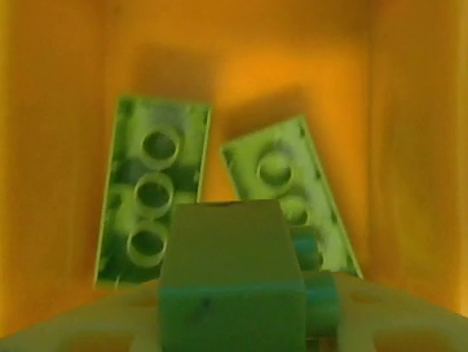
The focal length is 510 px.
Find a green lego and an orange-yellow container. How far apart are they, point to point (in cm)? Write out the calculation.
Green lego: at (224, 268), depth ≈ 7.0 cm
Orange-yellow container: at (36, 55), depth ≈ 13.2 cm
Gap across the image ≈ 6.3 cm
Depth gap = 13.2 - 7.0 = 6.2 cm
Distance = √(gap across the image² + depth gap²) = √(6.3² + 6.2²) = 8.8 cm
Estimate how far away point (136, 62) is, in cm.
18.7
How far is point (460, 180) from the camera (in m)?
0.115
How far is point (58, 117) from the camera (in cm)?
14.6
